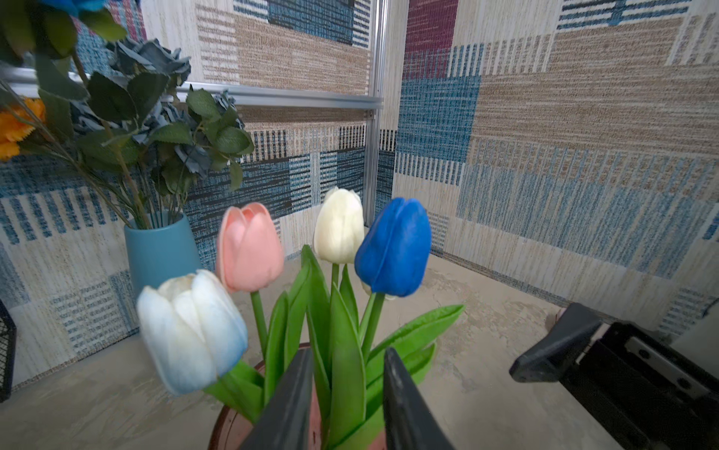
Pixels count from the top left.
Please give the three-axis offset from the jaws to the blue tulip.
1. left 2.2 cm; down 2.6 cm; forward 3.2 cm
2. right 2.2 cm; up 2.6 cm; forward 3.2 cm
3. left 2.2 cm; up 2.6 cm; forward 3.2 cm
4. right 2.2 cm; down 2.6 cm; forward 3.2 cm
2.

